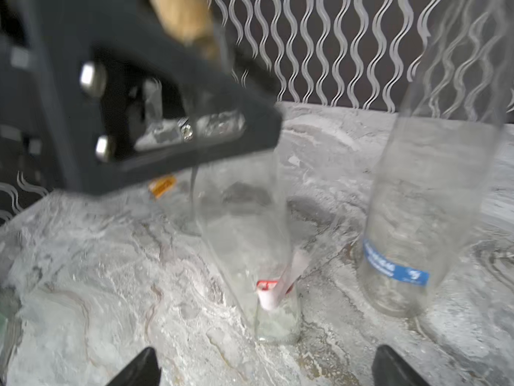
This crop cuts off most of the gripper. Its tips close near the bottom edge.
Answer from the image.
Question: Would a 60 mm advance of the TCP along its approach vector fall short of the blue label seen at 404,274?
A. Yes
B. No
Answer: A

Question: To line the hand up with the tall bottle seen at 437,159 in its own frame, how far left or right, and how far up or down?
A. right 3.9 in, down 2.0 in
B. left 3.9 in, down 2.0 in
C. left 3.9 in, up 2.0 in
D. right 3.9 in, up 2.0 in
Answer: D

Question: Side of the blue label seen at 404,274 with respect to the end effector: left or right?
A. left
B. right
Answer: B

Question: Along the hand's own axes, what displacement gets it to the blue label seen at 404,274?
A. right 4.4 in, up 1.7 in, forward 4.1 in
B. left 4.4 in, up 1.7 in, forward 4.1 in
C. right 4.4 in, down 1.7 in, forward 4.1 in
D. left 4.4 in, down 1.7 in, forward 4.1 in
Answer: C

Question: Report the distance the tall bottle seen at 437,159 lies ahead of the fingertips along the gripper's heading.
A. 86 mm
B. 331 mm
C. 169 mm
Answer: A

